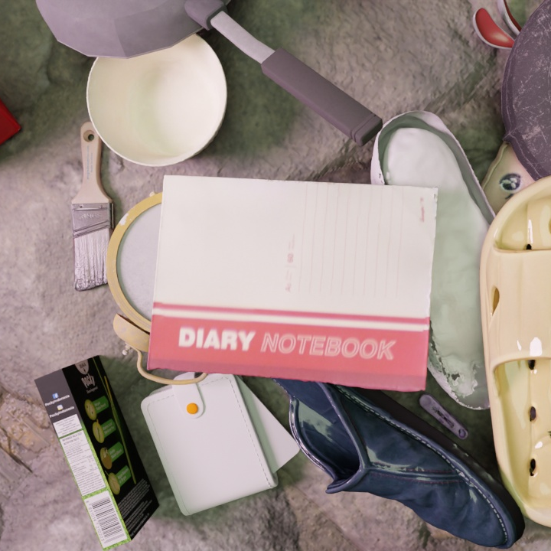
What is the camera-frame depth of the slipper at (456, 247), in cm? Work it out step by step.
Edges: (400, 115), (489, 407)
Physical size across the view ≈ 24.7 cm
Size in pixels = √((489 - 400)² + (407 - 115)²) = 305 px
Focal length ≈ 700 px
Distance from the camera = focal length · physical size / size in pixels = 700 · 24.7 / 305 = 56.7 cm
